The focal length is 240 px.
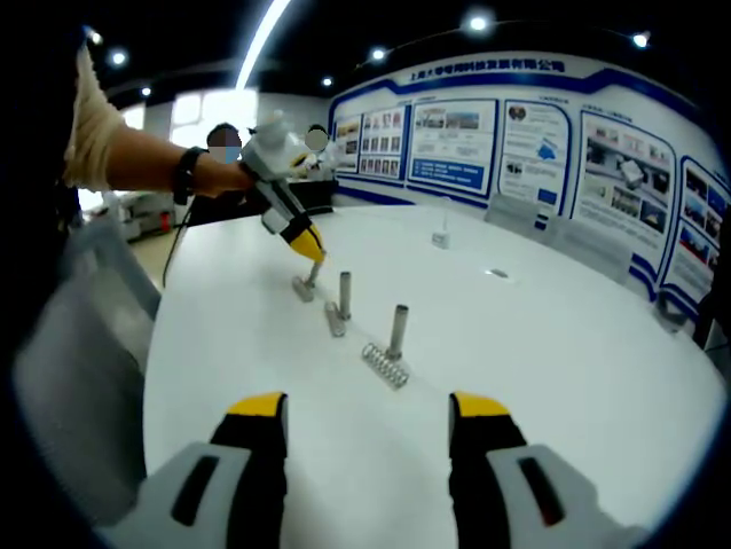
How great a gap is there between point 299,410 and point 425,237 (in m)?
0.556

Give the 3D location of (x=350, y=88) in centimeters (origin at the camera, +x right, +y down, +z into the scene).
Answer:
(-30.1, -347.7, 352.5)

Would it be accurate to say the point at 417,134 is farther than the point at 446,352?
Yes

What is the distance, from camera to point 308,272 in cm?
39.1

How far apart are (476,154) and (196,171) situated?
2.473 meters

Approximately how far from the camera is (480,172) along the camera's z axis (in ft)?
6.718

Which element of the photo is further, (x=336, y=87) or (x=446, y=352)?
(x=336, y=87)

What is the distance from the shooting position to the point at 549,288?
40.8 cm

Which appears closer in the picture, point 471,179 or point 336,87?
point 471,179

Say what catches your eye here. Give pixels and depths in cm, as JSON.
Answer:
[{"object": "pins", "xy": [395, 330], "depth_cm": 21.3}]

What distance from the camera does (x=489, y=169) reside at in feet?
6.408

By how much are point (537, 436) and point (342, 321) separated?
0.238 metres

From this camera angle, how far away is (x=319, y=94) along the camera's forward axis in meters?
3.989

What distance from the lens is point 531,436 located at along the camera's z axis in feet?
0.436

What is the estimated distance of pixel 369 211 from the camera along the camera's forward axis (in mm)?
924

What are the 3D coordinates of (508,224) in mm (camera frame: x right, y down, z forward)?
(1189, -431, 1736)

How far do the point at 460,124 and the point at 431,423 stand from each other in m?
2.726

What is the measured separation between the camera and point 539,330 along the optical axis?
27.3 cm
